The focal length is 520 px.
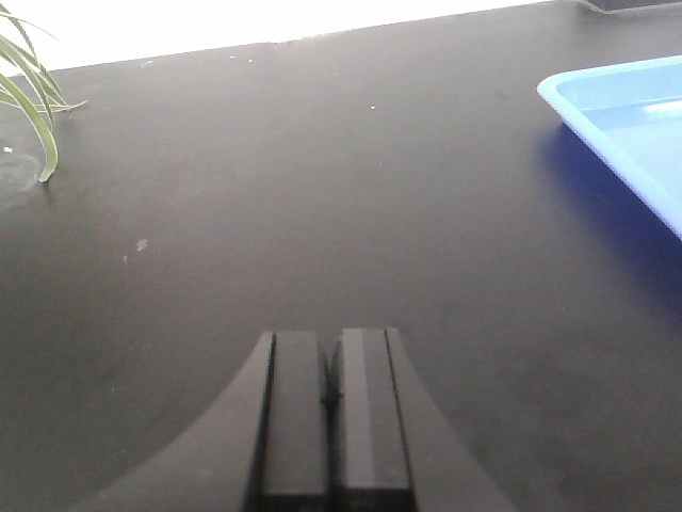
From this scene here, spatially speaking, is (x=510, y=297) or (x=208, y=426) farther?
(x=510, y=297)

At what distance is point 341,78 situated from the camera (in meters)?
0.617

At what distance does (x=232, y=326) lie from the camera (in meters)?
0.309

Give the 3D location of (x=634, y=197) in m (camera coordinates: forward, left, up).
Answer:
(0.357, -0.204, 0.025)

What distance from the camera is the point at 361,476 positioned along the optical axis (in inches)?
2.87

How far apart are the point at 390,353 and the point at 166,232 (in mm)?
332

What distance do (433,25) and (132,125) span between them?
16.82 inches

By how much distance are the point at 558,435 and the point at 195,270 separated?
0.240m

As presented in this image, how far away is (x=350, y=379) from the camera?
0.094 meters

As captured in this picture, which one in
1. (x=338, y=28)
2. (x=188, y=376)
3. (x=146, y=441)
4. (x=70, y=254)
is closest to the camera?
(x=146, y=441)

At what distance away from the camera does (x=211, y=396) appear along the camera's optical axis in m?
0.268

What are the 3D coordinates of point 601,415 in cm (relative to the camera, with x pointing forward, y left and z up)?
(23.4, -11.9, -8.0)

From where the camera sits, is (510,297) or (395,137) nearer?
(510,297)

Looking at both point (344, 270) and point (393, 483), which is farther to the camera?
point (344, 270)

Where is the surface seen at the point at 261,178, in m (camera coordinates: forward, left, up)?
(0.450, 0.060, 0.048)

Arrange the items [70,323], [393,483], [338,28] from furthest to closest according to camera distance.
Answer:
[338,28], [70,323], [393,483]

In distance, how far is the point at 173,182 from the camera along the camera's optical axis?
18.27 inches

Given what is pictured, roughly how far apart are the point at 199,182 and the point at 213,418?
397 millimetres

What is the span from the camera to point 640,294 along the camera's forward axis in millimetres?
288

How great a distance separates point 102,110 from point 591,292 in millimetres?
569

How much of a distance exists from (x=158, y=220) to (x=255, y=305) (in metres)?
0.143

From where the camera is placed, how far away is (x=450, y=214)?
0.369 meters

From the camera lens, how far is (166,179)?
471 mm
